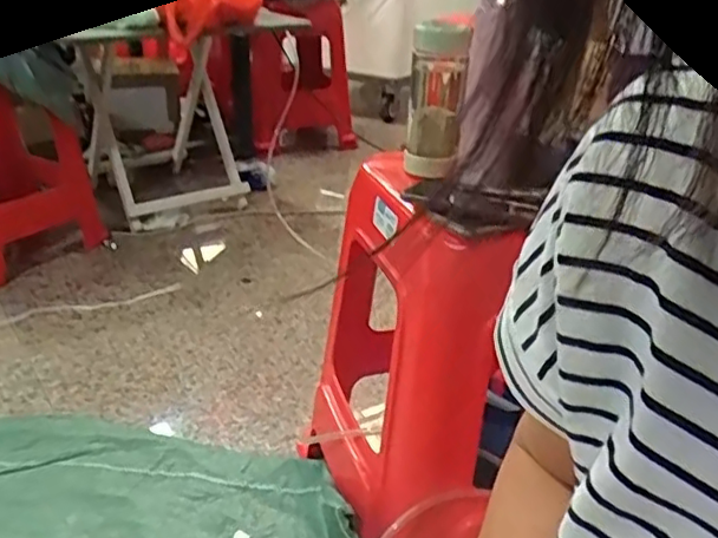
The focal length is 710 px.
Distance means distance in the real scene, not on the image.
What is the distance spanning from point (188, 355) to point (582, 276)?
3.698 feet

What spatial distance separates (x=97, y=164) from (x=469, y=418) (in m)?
1.295

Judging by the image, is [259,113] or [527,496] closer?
[527,496]

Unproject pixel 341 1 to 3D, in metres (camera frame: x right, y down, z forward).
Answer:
(-0.048, -0.749, 1.997)

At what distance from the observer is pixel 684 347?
0.764ft

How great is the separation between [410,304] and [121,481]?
56.6 centimetres

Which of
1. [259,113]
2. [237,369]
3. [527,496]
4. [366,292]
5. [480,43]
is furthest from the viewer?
[259,113]

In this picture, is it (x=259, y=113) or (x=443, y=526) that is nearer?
(x=443, y=526)

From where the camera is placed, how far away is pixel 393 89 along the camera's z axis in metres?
2.442

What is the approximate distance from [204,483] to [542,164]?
65.0cm

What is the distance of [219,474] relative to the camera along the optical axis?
3.468ft

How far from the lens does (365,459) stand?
0.846 m

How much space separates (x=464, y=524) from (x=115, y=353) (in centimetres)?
78.4

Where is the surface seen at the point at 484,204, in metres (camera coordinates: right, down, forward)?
(0.138, -0.071, 0.784)

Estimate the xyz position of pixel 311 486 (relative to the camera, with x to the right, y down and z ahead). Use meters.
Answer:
(-0.068, 0.308, 1.012)

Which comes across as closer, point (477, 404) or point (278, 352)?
point (477, 404)

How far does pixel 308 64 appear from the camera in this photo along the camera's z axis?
196.3 cm

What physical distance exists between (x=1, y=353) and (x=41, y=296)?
172 mm

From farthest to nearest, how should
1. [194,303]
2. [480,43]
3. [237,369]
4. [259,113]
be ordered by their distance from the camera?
[259,113]
[194,303]
[237,369]
[480,43]

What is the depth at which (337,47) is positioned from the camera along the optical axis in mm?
2057

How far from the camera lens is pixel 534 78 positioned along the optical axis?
30.77 inches

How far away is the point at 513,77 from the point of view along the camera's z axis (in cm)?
77.4

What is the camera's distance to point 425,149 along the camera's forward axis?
809 millimetres
